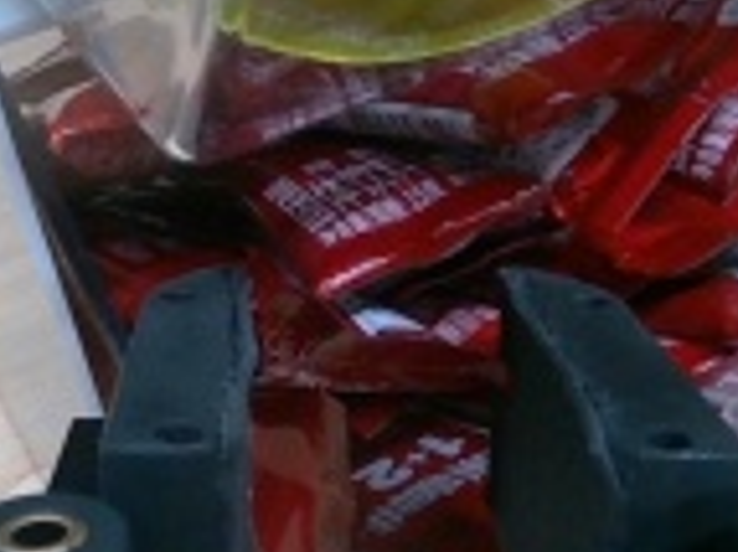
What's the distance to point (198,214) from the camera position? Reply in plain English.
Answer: It's roughly 12.7cm from the lens.
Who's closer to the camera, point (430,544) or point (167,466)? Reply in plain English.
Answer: Should be point (167,466).
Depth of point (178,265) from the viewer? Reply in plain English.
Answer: About 12.8cm from the camera.
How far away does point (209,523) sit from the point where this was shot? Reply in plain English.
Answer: That's 7.4cm.
